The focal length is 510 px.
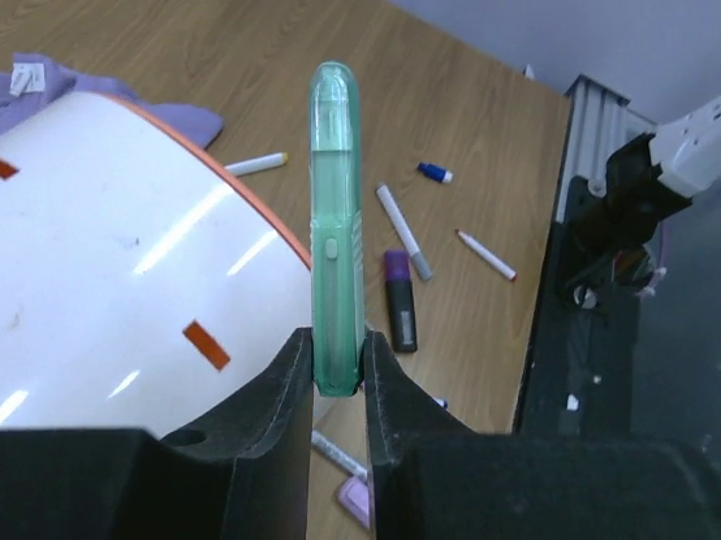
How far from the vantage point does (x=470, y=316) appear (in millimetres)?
539

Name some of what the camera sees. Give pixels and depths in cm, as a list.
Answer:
- translucent green marker [336,219]: 12.3 cm

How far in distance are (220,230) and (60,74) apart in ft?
1.199

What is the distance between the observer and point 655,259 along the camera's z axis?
26.06 inches

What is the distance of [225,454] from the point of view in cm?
6.4

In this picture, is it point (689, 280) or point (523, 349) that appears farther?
point (689, 280)

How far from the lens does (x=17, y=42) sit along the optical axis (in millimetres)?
525

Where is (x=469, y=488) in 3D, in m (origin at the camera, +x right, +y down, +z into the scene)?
(0.007, 0.014, 0.032)

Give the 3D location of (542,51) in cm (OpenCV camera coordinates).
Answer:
(27.9, -33.6, 78.0)

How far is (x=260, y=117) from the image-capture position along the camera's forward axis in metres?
0.576

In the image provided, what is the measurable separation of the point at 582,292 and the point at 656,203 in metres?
0.129

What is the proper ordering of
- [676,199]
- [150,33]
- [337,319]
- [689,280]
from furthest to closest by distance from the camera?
[689,280] > [150,33] > [676,199] > [337,319]

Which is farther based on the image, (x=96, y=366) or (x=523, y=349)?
(x=523, y=349)

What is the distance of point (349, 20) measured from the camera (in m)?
0.702

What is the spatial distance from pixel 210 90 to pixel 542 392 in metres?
0.486

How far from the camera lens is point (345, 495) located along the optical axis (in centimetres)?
40.9

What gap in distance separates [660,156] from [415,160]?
25.9 centimetres

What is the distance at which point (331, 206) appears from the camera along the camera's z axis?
12.3cm
